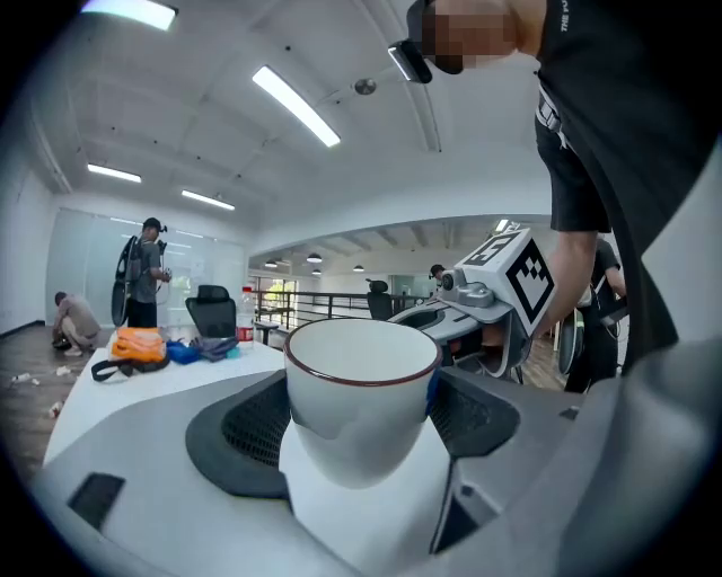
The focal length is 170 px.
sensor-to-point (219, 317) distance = 131 centimetres
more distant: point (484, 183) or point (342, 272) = point (342, 272)
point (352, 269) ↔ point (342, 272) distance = 38 centimetres
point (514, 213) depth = 181 centimetres
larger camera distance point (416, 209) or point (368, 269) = point (368, 269)
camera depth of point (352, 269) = 615 centimetres
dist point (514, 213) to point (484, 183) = 65 centimetres
